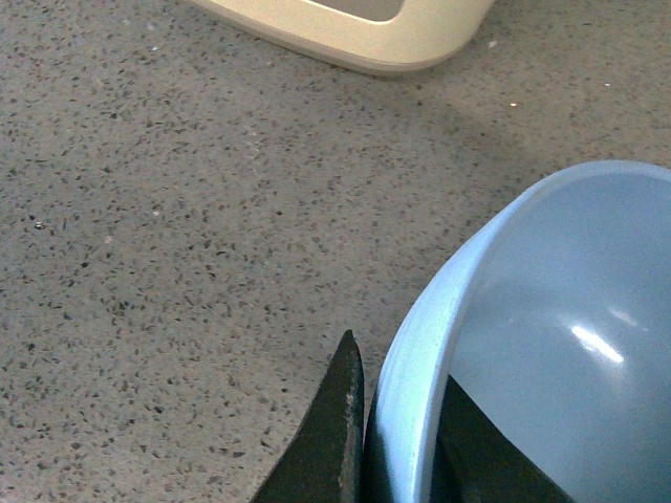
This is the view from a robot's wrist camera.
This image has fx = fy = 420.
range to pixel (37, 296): 0.15 metres
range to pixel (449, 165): 0.18 metres
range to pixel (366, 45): 0.15 metres
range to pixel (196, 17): 0.18 metres
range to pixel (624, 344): 0.13 metres
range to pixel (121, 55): 0.17 metres
